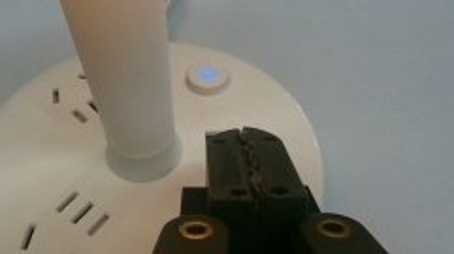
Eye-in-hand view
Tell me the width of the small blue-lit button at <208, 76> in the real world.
About 1.5 centimeters.

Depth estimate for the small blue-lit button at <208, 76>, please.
About 15.0 centimeters.

